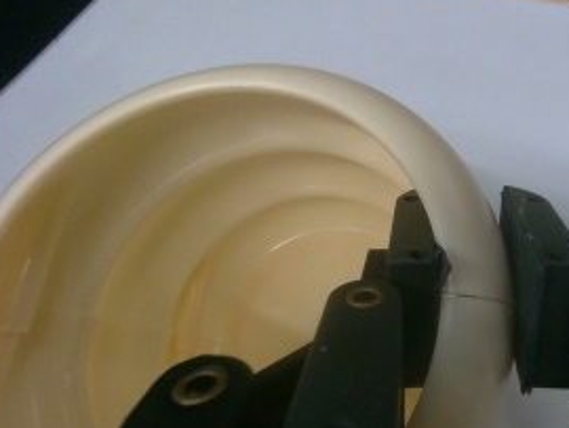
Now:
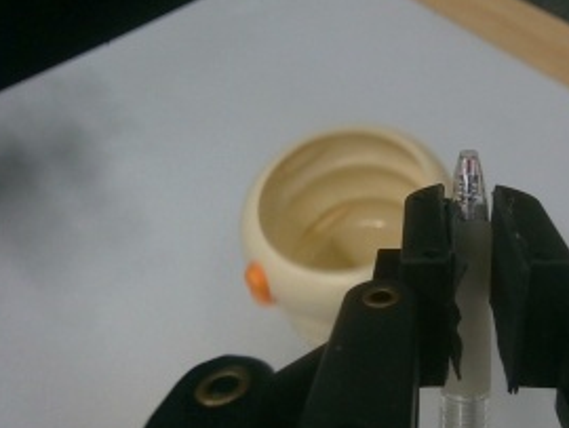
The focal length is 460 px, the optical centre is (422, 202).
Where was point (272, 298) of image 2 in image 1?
out of view
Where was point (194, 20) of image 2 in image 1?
[35, 87]
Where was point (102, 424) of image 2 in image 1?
out of view
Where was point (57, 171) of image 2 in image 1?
out of view
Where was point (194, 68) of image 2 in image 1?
[46, 145]
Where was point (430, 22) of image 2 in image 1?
out of view
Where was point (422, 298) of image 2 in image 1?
on the gripper
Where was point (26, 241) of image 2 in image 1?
out of view
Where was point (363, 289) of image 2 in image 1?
on the gripper
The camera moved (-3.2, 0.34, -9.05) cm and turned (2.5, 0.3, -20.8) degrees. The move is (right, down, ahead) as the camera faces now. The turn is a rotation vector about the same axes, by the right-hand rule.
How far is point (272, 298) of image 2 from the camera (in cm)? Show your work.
Match in image 1: out of view, so can't triangulate
Estimated depth ≈ 19.7 cm
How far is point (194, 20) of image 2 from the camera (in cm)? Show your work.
Match in image 1: (35, 87)
Lens distortion: small
With the camera's turn undone = (35, 87) rotated by (-2.5, -0.3, 20.8) degrees = (99, -21)
Disparity in x = 99 - 194 = -95 px
Pixels from centre = 99 - 422 = -323 px
Depth = (focal length * move right - pixels from centre * move ahead) / disparity = (460 * (-3.2) - (-323) * (-9.05)) / (-95) = (-1472 - 2923.15) / (-95) = -4395.15 / (-95) = 46.3 cm
